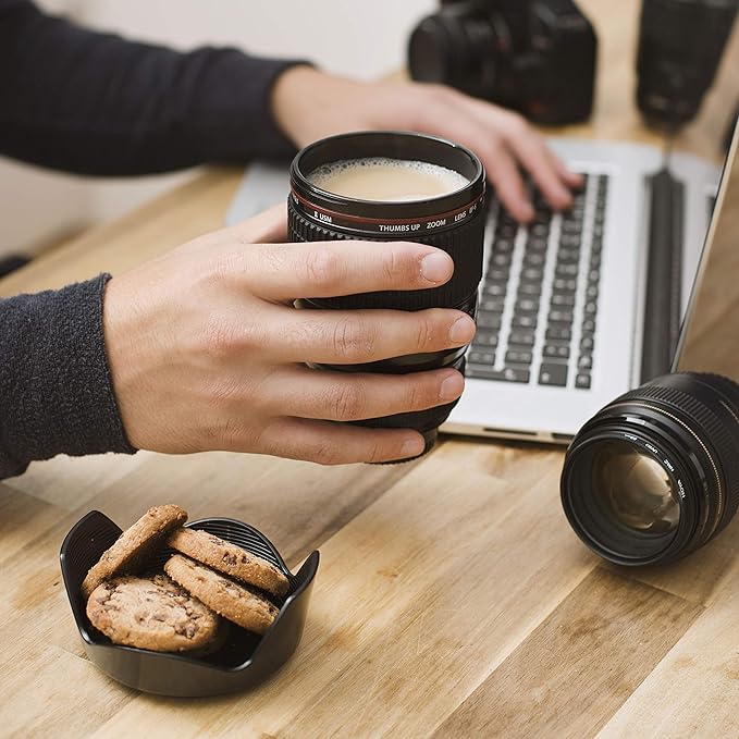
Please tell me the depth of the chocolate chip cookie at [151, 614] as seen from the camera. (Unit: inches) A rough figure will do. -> The distance from the camera to the chocolate chip cookie at [151, 614] is 28 inches.
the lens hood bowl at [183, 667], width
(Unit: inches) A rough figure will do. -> From the image, the width of the lens hood bowl at [183, 667] is estimated at 4 inches.
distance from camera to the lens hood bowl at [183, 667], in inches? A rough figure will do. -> The distance between the lens and the lens hood bowl at [183, 667] is 27 inches.
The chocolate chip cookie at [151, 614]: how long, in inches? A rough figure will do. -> The overall length of the chocolate chip cookie at [151, 614] works out to 2 inches.
